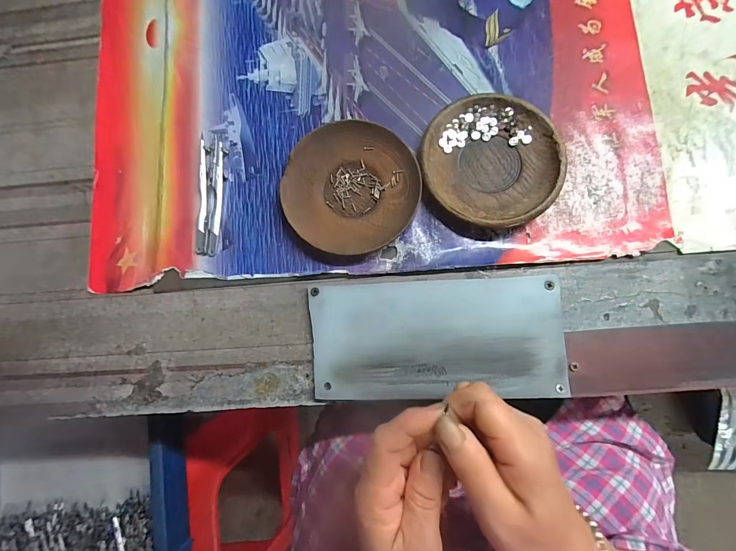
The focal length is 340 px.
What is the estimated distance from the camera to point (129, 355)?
0.300 m

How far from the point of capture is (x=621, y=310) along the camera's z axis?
0.897ft

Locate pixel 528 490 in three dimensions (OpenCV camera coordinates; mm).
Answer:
(88, 118, 188)

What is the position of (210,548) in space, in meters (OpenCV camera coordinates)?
(-0.224, 0.388, 0.486)

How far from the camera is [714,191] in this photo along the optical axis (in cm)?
27.5

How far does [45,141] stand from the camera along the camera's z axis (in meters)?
0.337

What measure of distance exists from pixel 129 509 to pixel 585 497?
1.688 feet

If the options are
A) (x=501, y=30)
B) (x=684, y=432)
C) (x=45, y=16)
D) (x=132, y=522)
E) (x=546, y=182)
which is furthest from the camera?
(x=684, y=432)

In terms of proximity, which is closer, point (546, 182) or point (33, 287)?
point (546, 182)

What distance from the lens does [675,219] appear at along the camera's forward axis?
27.6 centimetres

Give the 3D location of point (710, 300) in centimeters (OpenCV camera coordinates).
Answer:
(26.9, 1.9, 26.8)

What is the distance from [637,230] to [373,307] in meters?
0.224

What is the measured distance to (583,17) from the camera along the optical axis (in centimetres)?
30.7

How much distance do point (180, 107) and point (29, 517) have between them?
0.543 metres

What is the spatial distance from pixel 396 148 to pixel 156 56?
25.7 cm

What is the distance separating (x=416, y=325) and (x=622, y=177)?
0.211 metres

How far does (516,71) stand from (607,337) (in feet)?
0.791

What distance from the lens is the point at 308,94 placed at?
12.58 inches

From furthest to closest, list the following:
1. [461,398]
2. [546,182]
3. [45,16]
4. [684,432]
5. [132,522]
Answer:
[684,432]
[132,522]
[45,16]
[546,182]
[461,398]

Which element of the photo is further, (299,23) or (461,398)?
(299,23)

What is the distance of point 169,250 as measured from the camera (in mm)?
308

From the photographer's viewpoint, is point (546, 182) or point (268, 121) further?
point (268, 121)

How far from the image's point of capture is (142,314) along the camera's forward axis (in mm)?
305
